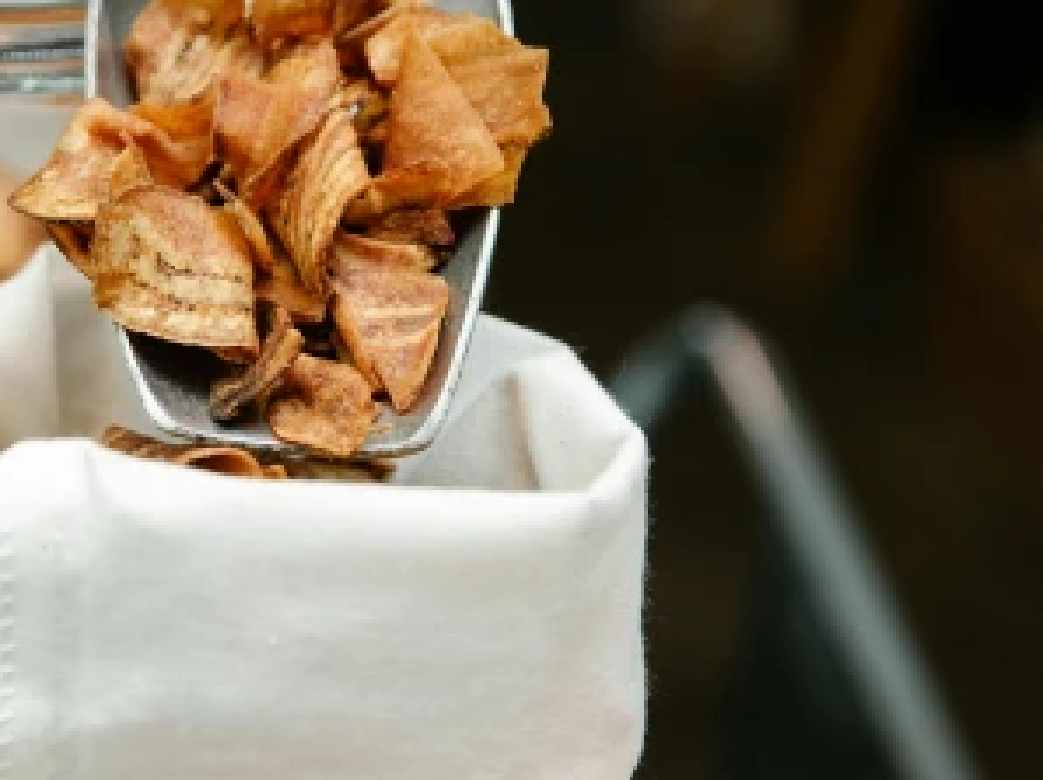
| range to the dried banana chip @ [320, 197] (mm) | 656 |
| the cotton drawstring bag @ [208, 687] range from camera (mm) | 605 |
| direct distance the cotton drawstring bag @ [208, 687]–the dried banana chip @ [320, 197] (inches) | 3 |
